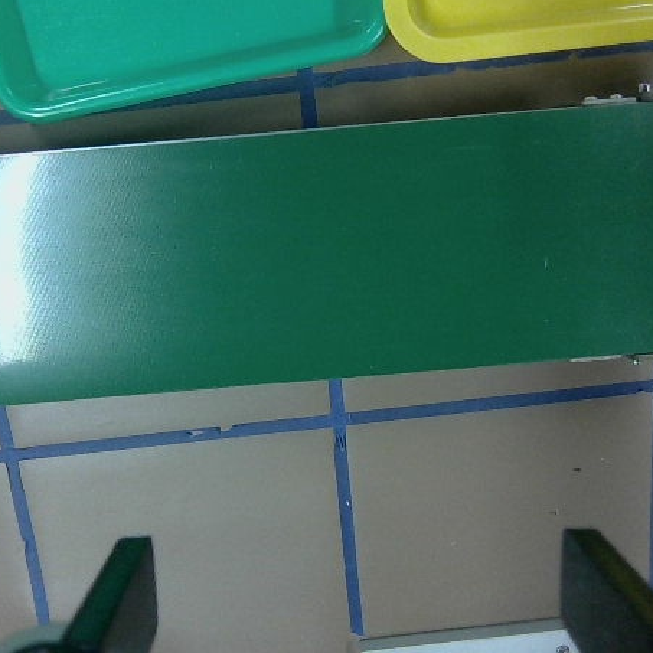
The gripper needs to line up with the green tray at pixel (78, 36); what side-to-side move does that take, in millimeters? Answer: left 157
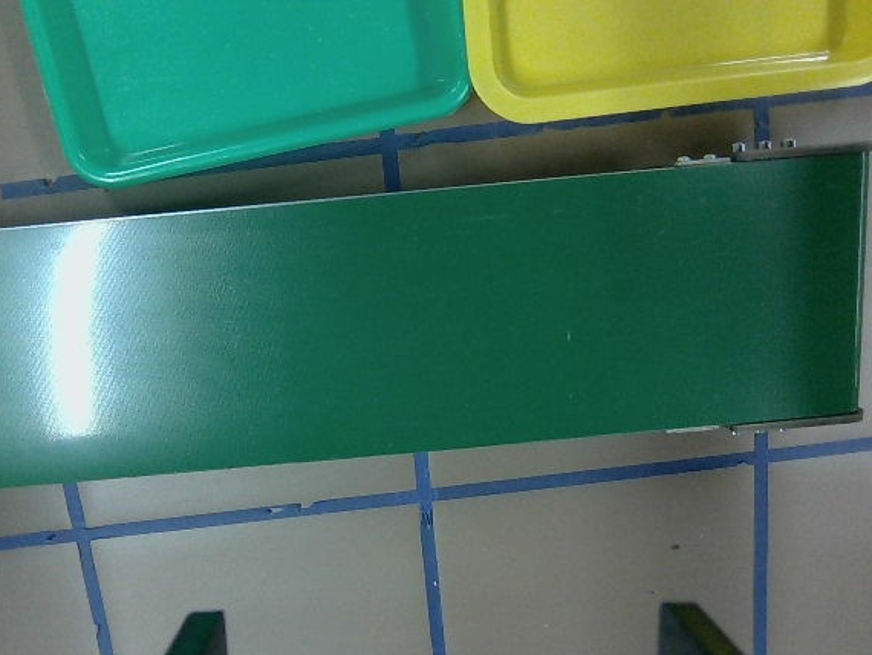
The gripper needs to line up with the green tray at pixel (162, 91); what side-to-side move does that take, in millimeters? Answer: left 150
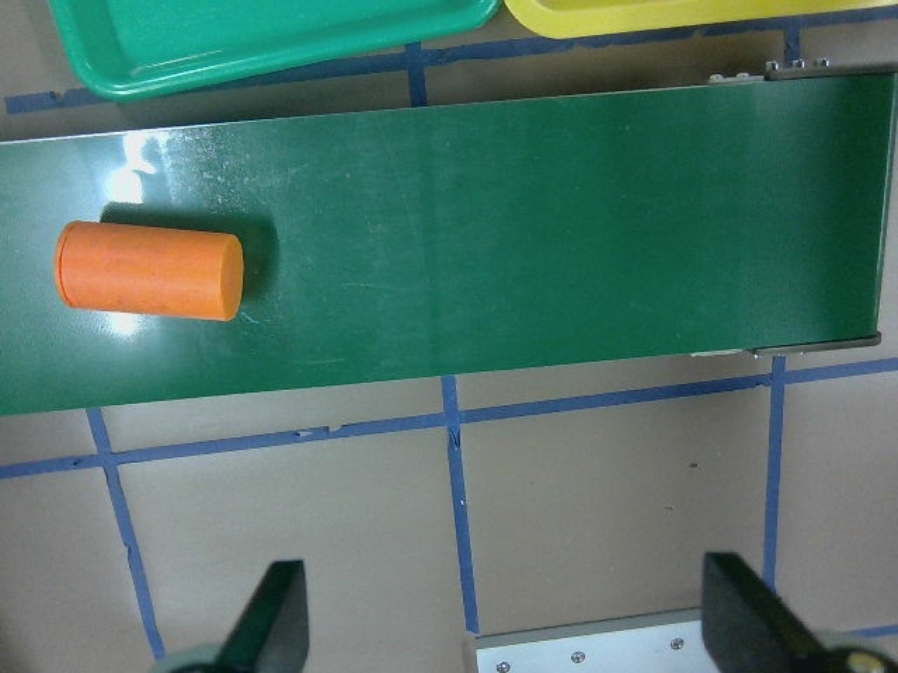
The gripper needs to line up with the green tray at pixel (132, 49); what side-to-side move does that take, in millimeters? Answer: left 202
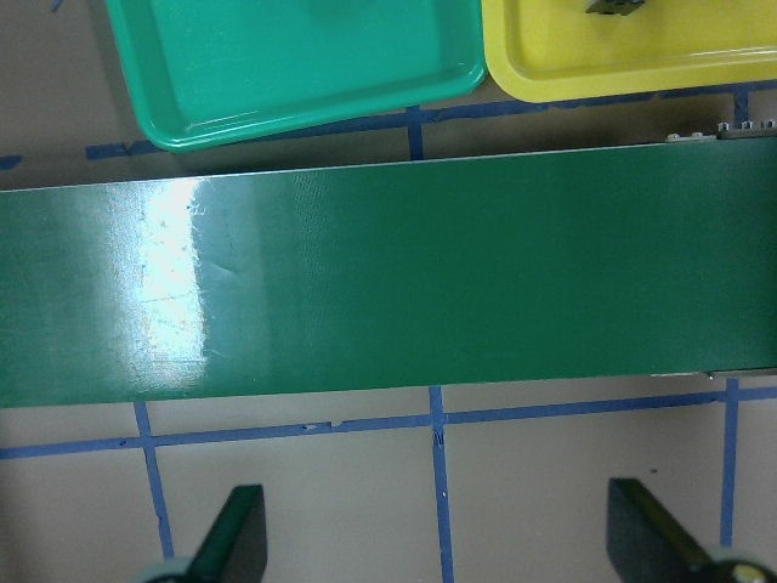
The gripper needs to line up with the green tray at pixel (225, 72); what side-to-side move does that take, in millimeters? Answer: left 133
